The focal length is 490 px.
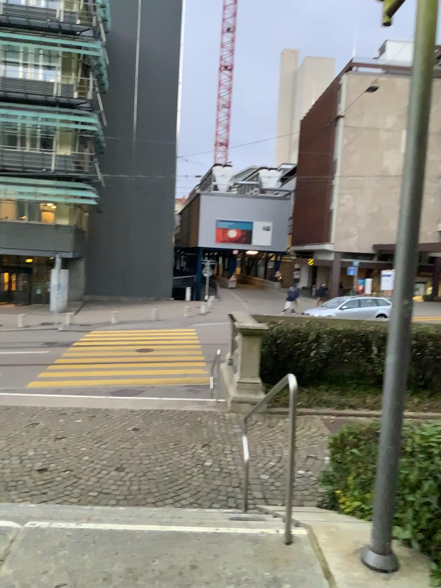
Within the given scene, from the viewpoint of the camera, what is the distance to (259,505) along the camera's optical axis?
4.62 m

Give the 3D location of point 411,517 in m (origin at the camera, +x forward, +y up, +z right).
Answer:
(3.01, -1.41, 1.18)

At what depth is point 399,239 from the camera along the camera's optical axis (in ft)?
8.38

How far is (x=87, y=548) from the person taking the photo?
266 cm

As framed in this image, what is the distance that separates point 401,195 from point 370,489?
2.40m

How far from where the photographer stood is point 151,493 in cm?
435

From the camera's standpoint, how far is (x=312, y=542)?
9.41 ft

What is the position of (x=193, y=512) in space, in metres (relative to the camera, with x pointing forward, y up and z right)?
(3.21, -1.48, -0.18)

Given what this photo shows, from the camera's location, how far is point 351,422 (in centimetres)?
451

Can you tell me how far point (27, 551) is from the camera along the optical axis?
8.55ft

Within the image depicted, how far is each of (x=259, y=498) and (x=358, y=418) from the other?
4.08ft

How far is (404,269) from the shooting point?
2.56 metres

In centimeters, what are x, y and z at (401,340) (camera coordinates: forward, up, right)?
(259, -28, 97)

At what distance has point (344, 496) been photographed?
3.86m
